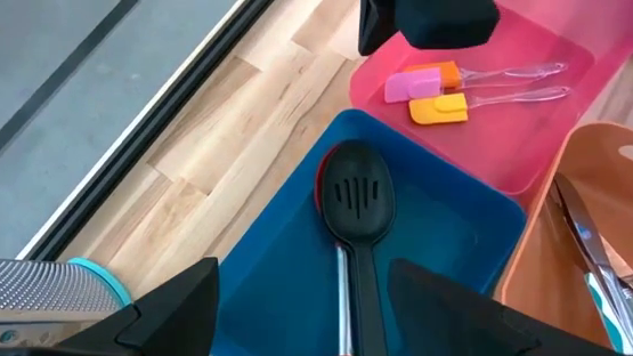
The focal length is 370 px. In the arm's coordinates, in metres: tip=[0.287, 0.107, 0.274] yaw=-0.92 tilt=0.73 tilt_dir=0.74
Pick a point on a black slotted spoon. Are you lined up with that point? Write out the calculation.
Black slotted spoon: pixel (357, 193)
Going straight down, the gripper lands at: (303, 330)
Gap right in the image ≈ 0.056 m
Gap up in the image ≈ 0.123 m
Image right, in the arm's axes = (cos(yaw), sin(yaw)) = (cos(-0.92), sin(-0.92)) = (0.606, -0.796)
Image up, in the arm's axes = (-sin(yaw), cos(yaw)) = (0.796, 0.606)
Move = gap right × image right + gap up × image up = 0.056 × (0.606, -0.796) + 0.123 × (0.796, 0.606) = (0.132, 0.030) m
New position = tip + move = (0.287, 0.107) + (0.132, 0.030) = (0.419, 0.137) m
Length of the move = √(0.132² + 0.030²) = 0.135 m
Lined up (within 0.02 m)? 0.135 ≥ 0.02, so no
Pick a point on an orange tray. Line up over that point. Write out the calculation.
Orange tray: pixel (543, 290)
Going straight down, the gripper lands at: (303, 330)
Gap right in the image ≈ 0.225 m
Gap up in the image ≈ 0.033 m
Image right, in the arm's axes = (cos(yaw), sin(yaw)) = (cos(-0.92), sin(-0.92)) = (0.606, -0.796)
Image up, in the arm's axes = (-sin(yaw), cos(yaw)) = (0.796, 0.606)
Move = gap right × image right + gap up × image up = 0.225 × (0.606, -0.796) + 0.033 × (0.796, 0.606) = (0.163, -0.159) m
New position = tip + move = (0.287, 0.107) + (0.163, -0.159) = (0.450, -0.052) m
Length of the move = √(0.163² + (-0.159)²) = 0.228 m
Already lined up (within 0.02 m)? 0.228 ≥ 0.02, so no
